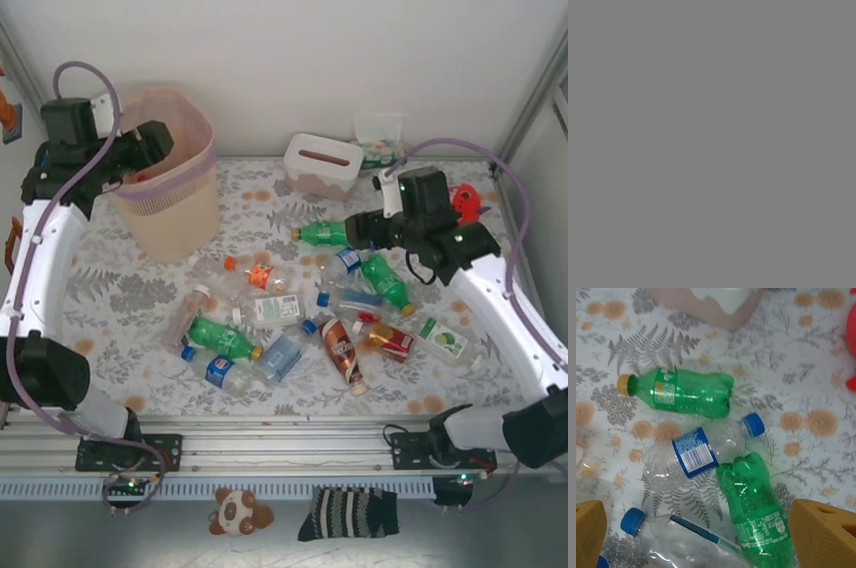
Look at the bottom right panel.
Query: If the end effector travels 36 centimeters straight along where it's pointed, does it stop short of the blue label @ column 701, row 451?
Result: No.
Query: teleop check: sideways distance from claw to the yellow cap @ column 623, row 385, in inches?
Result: Left 4.0 inches.
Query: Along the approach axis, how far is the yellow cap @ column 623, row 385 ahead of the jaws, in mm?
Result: Approx. 242 millimeters.
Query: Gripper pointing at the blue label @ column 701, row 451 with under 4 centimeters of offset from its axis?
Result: No.
